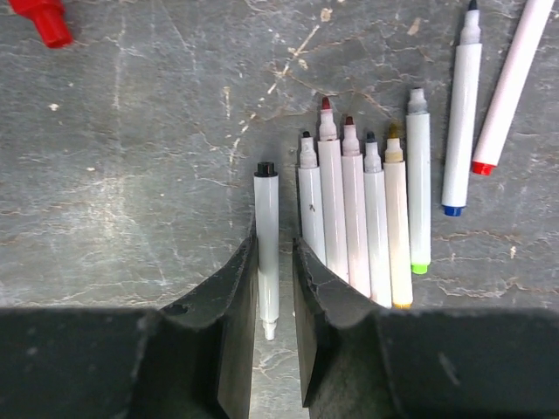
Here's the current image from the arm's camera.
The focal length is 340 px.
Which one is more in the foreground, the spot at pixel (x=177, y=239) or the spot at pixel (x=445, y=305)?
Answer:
The spot at pixel (x=177, y=239)
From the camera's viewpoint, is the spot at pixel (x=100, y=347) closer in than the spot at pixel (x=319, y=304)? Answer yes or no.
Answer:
Yes
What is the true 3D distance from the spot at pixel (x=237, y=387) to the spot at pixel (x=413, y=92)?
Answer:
Approx. 0.126m
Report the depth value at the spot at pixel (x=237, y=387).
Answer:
Approx. 0.069m
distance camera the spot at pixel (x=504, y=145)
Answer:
Approx. 0.154m
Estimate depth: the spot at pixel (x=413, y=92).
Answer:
Approx. 0.138m
